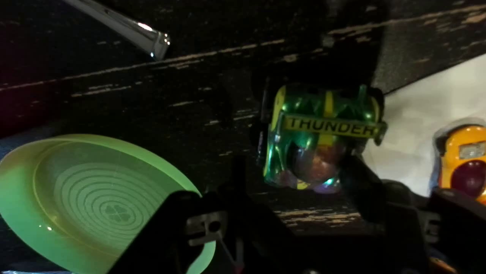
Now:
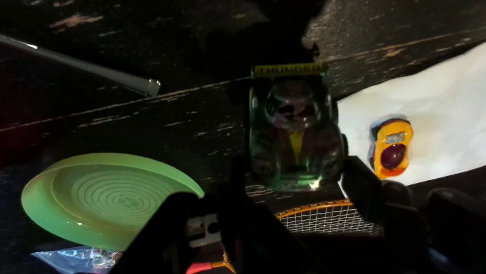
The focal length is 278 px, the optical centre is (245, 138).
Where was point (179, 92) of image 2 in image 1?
[191, 56]
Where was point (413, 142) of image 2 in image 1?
out of view
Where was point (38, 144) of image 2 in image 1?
[25, 115]
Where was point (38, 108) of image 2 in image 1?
[31, 65]
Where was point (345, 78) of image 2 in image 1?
[406, 53]
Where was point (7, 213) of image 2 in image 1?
out of view
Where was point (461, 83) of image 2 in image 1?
out of view
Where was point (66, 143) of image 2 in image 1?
[56, 118]
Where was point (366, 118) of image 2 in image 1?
[433, 119]
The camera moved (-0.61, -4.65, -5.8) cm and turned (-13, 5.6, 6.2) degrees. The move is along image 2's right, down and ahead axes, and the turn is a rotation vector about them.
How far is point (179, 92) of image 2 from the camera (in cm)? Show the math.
Match in image 1: (191, 56)
Lens distortion: small
With the camera's turn undone = (191, 56) rotated by (13, -5.6, -6.2) degrees = (142, -13)
Shift in y = -13 − 92 = -105 px
Pixels from centre = -13 − 138 = -151 px
Depth = (focal length × move down − pixels from centre × move ahead) ÷ shift = (278 × (-4.65) − (-151) × (-5.8)) ÷ (-105) = (-1292.7 − 875.8) ÷ (-105) = -2168.5 ÷ (-105) = 20.7 cm
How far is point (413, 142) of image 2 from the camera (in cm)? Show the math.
Match in image 1: out of view, so can't triangulate
Depth by eye ≈ 26.0 cm
